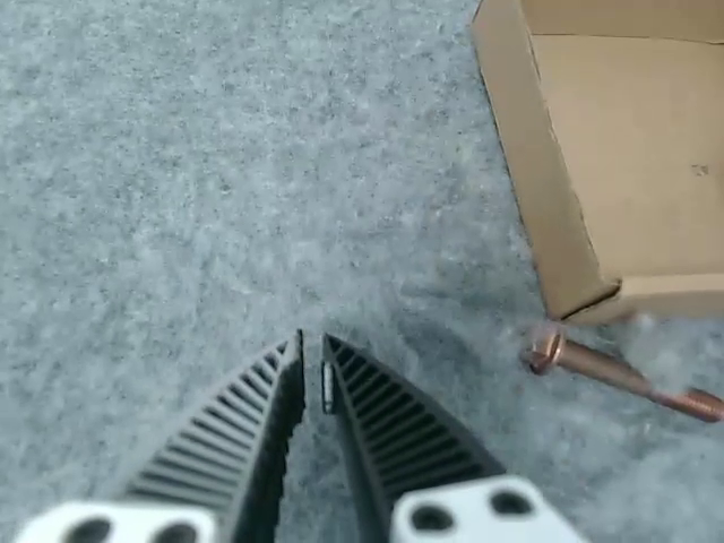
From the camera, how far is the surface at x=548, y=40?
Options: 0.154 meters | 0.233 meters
0.233 meters
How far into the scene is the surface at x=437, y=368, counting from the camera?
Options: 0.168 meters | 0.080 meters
0.168 meters
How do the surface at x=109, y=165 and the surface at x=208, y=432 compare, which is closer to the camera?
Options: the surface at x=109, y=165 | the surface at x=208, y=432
the surface at x=208, y=432
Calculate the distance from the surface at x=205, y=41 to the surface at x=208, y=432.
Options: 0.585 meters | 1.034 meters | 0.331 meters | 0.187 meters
0.187 meters
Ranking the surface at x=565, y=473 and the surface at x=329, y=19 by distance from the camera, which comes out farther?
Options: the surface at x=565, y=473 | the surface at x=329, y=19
the surface at x=329, y=19
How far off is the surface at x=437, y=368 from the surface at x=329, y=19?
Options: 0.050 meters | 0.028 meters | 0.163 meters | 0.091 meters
0.163 meters
